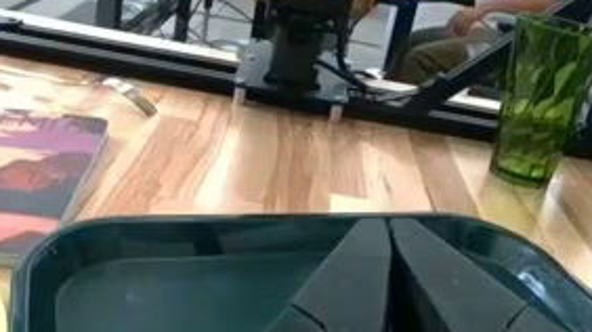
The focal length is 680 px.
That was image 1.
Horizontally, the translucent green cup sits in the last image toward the right.
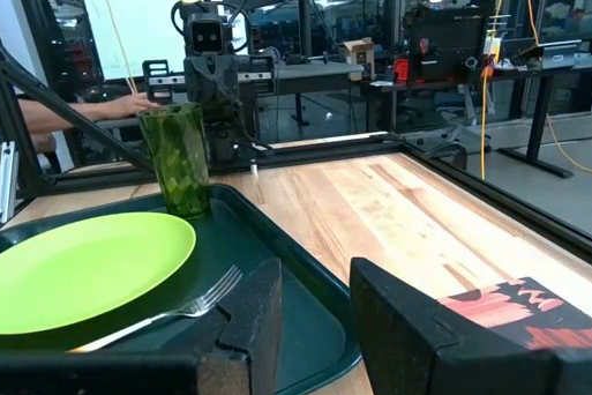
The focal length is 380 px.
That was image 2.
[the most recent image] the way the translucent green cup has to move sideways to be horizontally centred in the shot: right.
